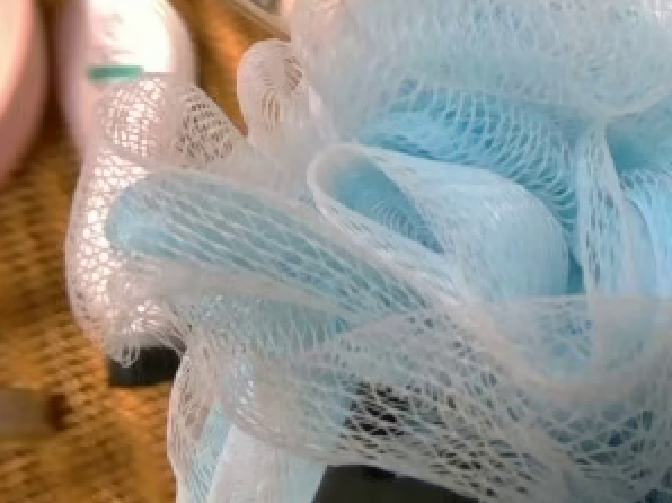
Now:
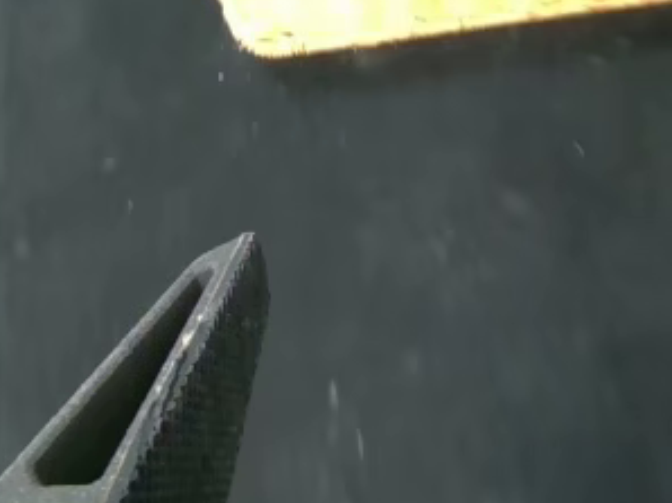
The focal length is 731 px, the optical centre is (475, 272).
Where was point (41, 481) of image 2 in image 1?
on the gripper
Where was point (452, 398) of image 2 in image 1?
out of view
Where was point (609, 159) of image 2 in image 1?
out of view
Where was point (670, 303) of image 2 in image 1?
out of view
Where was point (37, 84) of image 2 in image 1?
out of view
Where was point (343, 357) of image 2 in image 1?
out of view
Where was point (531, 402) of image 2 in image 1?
out of view
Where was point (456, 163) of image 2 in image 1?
out of view
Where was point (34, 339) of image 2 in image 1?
out of view
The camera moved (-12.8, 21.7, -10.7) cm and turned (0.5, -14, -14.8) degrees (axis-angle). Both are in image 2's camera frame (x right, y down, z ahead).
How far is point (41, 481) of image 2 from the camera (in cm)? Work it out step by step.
Same point in image 1: it moves with the camera, so can't triangulate
Depth by eye ≈ 7.6 cm
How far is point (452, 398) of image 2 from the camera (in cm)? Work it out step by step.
Same point in image 1: out of view, so can't triangulate
Depth by eye ≈ 35.0 cm
